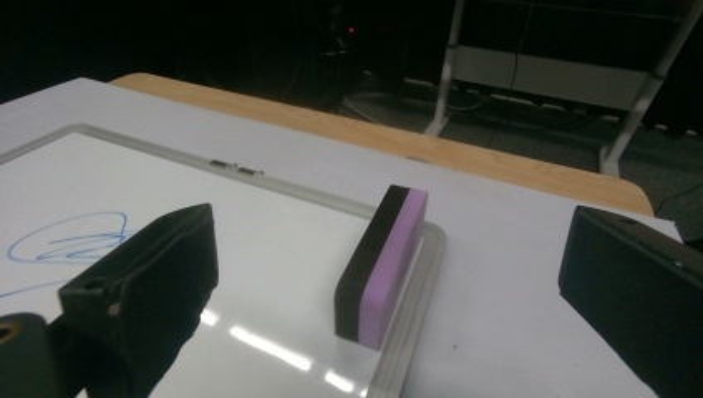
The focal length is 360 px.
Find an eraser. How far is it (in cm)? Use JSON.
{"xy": [382, 264], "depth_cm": 20.7}
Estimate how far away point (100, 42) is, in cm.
100.4
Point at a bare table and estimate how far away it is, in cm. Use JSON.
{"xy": [516, 274], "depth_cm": 28.0}
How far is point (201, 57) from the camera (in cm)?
148.4
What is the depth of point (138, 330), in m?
0.06
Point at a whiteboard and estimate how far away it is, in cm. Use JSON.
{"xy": [274, 241], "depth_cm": 28.9}
